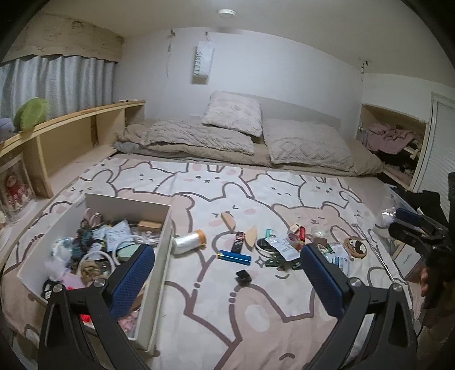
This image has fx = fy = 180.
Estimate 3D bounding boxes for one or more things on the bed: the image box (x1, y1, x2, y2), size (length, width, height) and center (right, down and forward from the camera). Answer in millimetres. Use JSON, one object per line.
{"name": "small black box", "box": [236, 270, 252, 285], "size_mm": [34, 17, 22], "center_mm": [37, 203, 344]}

